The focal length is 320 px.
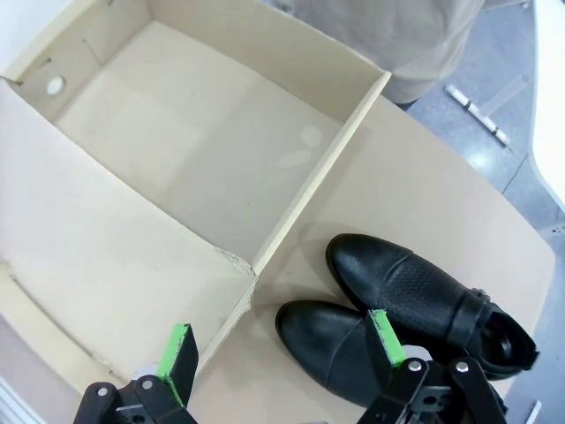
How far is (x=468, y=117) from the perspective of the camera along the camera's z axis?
1.483 metres

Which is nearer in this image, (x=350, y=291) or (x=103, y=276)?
(x=103, y=276)

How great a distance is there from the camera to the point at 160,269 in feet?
0.702

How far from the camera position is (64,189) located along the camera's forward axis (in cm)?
21.0

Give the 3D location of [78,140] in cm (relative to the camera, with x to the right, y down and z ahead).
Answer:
(-24.9, -9.8, 33.0)

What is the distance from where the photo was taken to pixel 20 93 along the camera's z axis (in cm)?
24.6

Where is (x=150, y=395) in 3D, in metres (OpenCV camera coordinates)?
(-0.041, 0.054, 0.084)

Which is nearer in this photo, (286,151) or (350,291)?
(350,291)

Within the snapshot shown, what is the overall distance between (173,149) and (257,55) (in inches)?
5.77

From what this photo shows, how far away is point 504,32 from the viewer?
1729 millimetres

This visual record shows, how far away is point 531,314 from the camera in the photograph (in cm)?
36.4

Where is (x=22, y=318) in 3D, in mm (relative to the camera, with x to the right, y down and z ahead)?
(-292, 109, 264)

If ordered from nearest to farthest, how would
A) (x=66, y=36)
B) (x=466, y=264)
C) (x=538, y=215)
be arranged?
(x=66, y=36) < (x=466, y=264) < (x=538, y=215)

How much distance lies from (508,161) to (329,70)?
5.605ft

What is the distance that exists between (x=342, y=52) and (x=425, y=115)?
140.7 centimetres

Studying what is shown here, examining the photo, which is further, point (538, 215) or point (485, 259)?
point (538, 215)

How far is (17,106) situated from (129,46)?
0.206 metres

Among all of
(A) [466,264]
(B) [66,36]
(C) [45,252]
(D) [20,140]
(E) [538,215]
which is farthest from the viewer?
(E) [538,215]

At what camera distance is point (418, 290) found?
11.25 inches

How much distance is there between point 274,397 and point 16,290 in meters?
0.318

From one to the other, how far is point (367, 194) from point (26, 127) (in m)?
0.360

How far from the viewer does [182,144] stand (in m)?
0.346

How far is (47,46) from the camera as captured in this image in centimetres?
24.3
